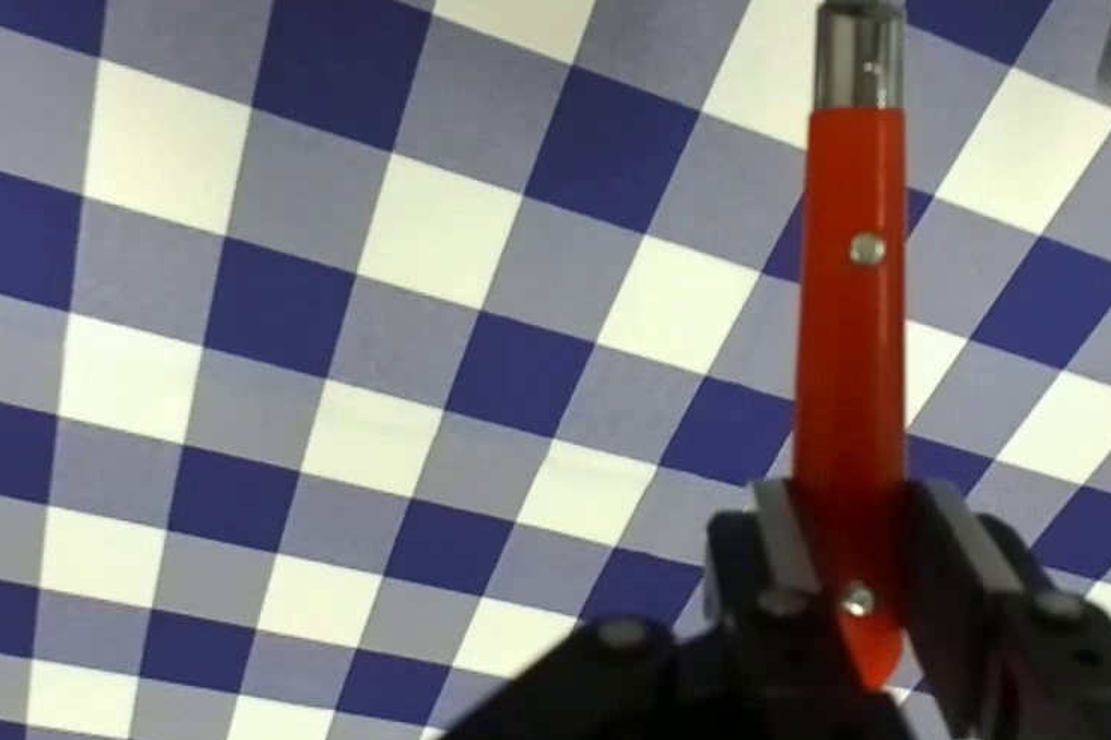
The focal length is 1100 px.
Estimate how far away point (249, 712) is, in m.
0.471
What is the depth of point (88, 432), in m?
0.377
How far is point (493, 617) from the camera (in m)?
0.447
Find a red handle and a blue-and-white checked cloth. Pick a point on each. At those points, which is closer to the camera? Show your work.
Red handle: pixel (849, 393), depth: about 16.0 cm
Blue-and-white checked cloth: pixel (241, 209), depth: about 33.0 cm
Depths: 16.0 < 33.0
Answer: red handle
